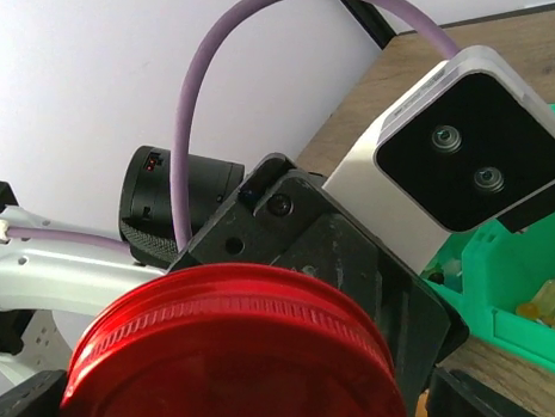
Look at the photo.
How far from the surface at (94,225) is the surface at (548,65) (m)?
0.704

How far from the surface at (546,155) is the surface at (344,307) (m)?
0.085

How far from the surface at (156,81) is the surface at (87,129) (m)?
0.143

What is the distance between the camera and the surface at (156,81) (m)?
0.797

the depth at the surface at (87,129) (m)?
0.770

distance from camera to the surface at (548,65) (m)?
0.532

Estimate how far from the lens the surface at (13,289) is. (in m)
0.301

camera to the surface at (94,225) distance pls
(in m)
0.809

